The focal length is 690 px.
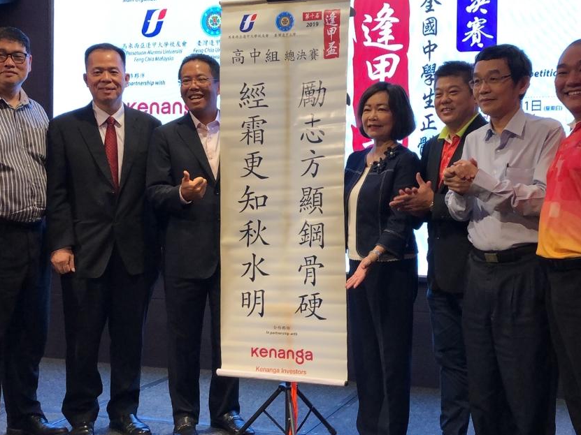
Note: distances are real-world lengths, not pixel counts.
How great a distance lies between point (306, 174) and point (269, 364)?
70cm

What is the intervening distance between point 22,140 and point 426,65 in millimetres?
2120

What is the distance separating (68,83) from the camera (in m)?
4.75

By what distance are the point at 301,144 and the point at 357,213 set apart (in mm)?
438

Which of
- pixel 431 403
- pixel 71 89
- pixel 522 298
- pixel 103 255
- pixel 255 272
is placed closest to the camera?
pixel 522 298

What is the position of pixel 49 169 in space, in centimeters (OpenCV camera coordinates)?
(-105, -21, 310)

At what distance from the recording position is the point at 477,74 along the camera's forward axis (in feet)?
7.68

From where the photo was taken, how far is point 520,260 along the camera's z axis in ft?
7.15

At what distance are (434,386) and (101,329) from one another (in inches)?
75.3

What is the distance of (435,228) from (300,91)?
0.78 meters

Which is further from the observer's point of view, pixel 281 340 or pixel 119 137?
pixel 119 137

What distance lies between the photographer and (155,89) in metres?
4.45

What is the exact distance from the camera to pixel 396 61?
3874 millimetres

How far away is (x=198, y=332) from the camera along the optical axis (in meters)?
3.09

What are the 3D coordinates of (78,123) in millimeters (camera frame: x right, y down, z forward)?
(-931, -417, 3115)

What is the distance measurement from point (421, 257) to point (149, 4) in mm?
2370

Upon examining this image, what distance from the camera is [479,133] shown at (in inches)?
95.7

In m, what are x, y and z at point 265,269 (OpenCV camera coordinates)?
(-0.09, 0.19, 2.53)

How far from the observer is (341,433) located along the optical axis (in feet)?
10.4

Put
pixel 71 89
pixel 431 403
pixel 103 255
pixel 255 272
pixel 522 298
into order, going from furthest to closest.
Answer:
pixel 71 89 > pixel 431 403 > pixel 103 255 > pixel 255 272 > pixel 522 298

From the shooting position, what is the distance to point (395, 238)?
2.59 metres

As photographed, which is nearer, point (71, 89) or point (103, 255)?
point (103, 255)
